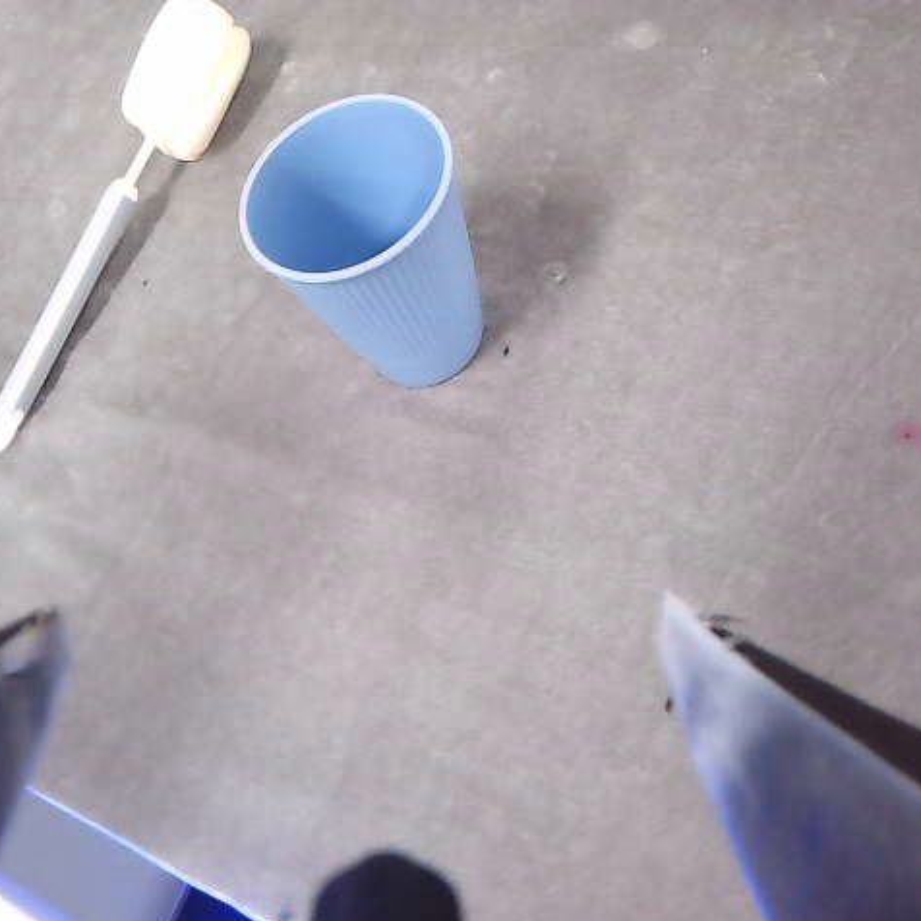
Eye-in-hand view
In the camera image, which one lacks the other on its left side: the handle or the ribbed blue plastic cup?
The handle
Nudge the ribbed blue plastic cup a little rightward in the picture: are the handle and the ribbed blue plastic cup then closer together or further apart?
Further apart
